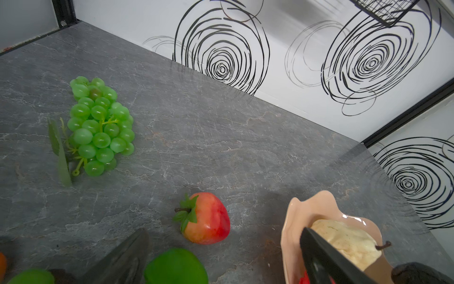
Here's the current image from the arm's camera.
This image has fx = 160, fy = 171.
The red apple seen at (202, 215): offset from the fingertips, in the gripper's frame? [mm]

Left: 26 mm; down: 71 mm; forward: 75 mm.

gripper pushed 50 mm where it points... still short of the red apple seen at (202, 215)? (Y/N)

Y.

